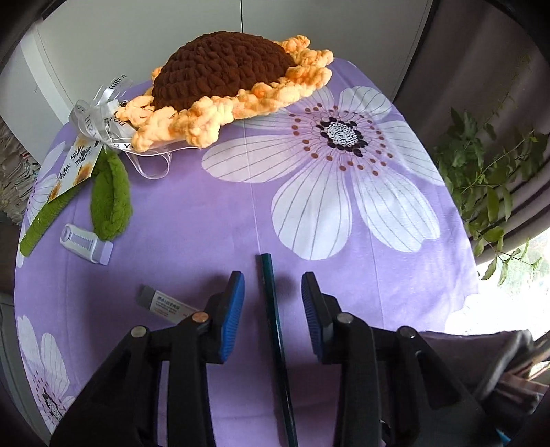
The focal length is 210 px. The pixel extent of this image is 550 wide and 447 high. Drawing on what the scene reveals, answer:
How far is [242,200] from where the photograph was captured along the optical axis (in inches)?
6.15

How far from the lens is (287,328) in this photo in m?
0.122

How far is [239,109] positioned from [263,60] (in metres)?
0.058

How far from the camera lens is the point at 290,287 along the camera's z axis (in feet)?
0.436

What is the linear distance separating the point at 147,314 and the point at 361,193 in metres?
0.188

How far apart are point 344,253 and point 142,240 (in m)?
0.153

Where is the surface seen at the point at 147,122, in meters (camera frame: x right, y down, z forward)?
(-0.094, -0.075, 0.120)

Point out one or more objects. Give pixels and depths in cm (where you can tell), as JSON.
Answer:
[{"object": "crocheted sunflower", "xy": [227, 79], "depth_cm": 12.2}, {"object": "white correction tape", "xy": [86, 242]}, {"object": "dark green pencil", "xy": [275, 319], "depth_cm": 12.0}, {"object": "grey eraser", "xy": [161, 303], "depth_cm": 11.5}]

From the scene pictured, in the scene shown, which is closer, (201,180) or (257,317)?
(257,317)

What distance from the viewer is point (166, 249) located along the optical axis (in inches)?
5.48

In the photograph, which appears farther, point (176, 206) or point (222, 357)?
point (176, 206)

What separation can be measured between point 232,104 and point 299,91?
0.050 metres

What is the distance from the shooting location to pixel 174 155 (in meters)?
0.173

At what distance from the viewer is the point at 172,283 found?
13.0 centimetres

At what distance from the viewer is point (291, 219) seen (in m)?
0.152

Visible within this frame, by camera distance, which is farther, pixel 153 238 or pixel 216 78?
pixel 153 238

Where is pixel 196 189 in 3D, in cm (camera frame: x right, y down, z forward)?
(-6.4, -2.8, 15.9)

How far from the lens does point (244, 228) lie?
148 mm
